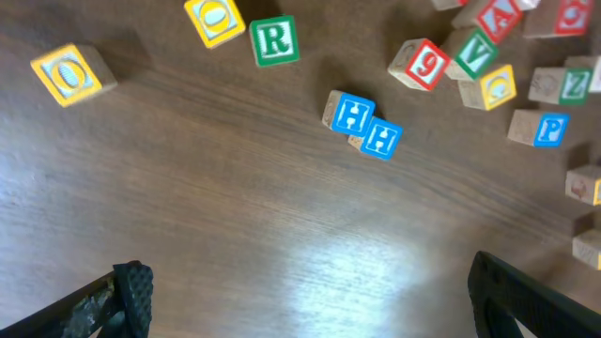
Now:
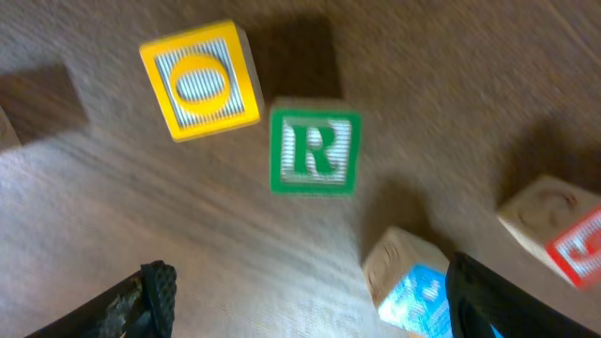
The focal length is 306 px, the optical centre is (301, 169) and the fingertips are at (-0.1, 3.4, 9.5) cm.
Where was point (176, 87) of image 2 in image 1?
[204, 20]
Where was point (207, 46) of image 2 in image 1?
out of view
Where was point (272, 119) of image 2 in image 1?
[251, 28]
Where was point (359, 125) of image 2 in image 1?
[293, 21]
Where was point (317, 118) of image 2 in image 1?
[272, 23]
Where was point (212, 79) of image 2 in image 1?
[220, 12]
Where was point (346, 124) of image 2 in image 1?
[286, 22]
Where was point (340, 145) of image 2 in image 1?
[287, 35]
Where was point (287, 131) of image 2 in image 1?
[260, 33]
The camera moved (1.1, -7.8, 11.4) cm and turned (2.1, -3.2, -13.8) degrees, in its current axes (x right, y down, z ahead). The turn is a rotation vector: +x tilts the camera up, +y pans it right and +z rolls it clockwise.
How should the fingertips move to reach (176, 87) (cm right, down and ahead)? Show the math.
In image 1: (204, 20)
Lens distortion: small
With the camera's turn undone = (204, 20) rotated by (-2.1, 3.2, 13.8) degrees = (259, 19)
Parallax in x = 259 - 176 = 83 px
Pixels from centre = 259 - 301 = -42 px
Depth = (focal length * move right - pixels from centre * move ahead) / parallax = (306 * 1.1 - (-42) * 11.4) / 83 = (336.6 - (-478.8)) / 83 = 815.4 / 83 = 9.8 cm
Right of the camera = (x - centre x) * depth / focal length = (176 - 301) * 9.8 / 306 = -4.0 cm
Down from the camera = (y - centre y) * depth / focal length = (87 - 169) * 9.8 / 306 = -2.6 cm
From the fingertips = (right, down, depth) - fingertips = (-4.0, -2.6, 9.8) - (-0.1, 3.4, 9.5) = (-3.9, -6.0, 0.3) cm
Between the fingers? no
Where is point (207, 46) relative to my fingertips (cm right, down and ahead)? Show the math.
In image 1: out of view, so can't triangulate
Depth: about 9.2 cm
Right of the camera = (x - centre x) * depth / focal length = (207 - 301) * 9.2 / 306 = -2.8 cm
Down from the camera = (y - centre y) * depth / focal length = (46 - 169) * 9.2 / 306 = -3.7 cm
From the fingertips = (right, down, depth) - fingertips = (-2.8, -3.7, 9.2) - (-0.1, 3.4, 9.5) = (-2.7, -7.1, -0.3) cm
Between the fingers? no
